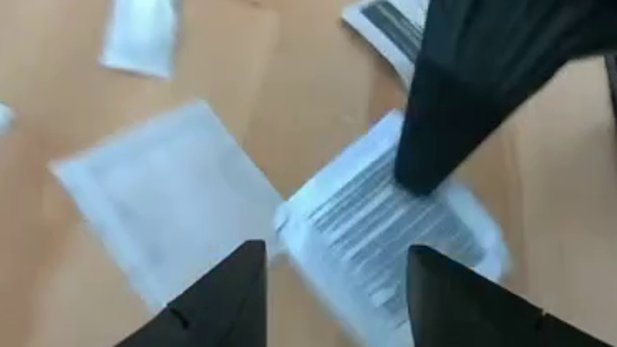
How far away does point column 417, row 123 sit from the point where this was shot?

5.7 inches

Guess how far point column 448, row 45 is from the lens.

5.4 inches

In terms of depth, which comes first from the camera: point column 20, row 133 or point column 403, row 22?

Point column 20, row 133

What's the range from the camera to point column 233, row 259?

3.8 inches

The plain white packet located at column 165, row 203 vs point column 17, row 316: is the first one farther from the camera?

Yes

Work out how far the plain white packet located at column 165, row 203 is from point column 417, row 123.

3.4 inches

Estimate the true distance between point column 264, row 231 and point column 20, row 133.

3.4 inches

